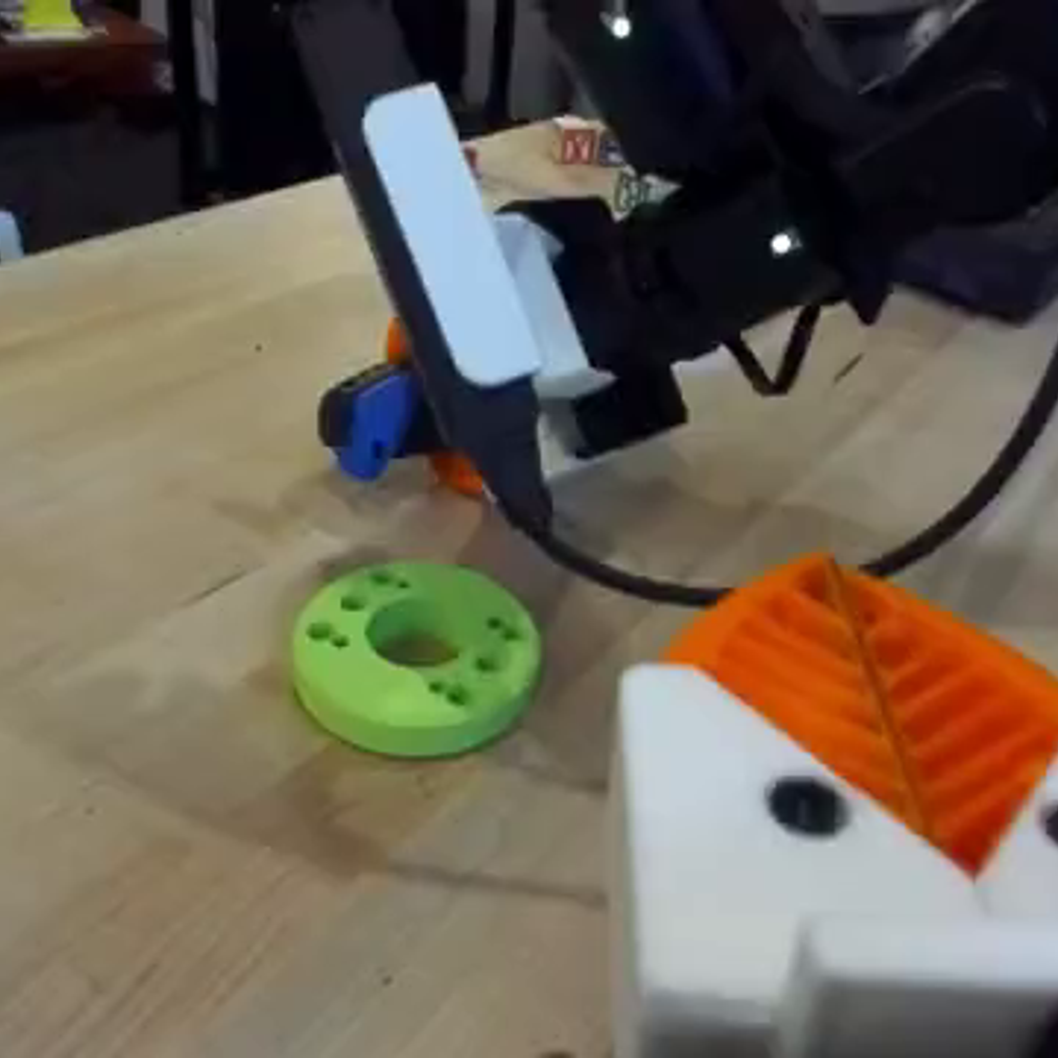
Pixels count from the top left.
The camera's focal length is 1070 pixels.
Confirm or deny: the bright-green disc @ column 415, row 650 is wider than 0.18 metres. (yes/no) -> no
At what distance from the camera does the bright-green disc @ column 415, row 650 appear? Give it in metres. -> 0.402 metres
